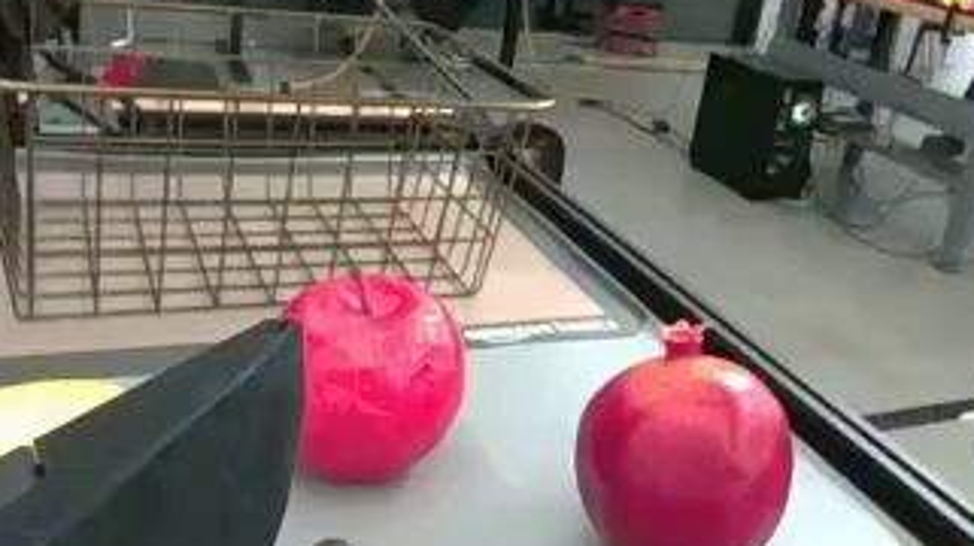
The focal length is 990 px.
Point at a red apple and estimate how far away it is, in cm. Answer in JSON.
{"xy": [380, 329], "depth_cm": 38.1}
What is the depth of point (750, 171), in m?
3.642
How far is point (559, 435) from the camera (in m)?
0.446
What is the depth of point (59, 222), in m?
0.566
